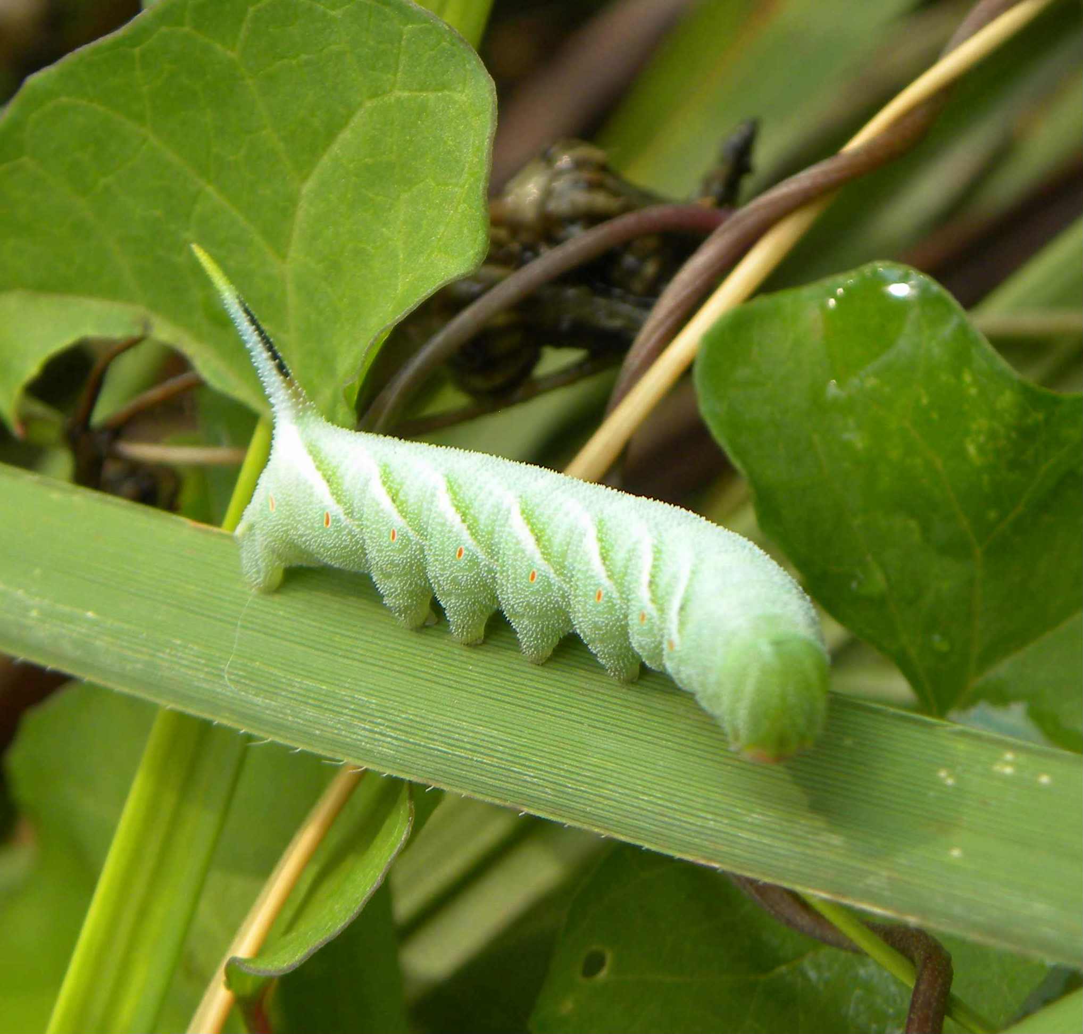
What's the z-distance of the green leaf at [335, 879] from the camera?

11.3 centimetres

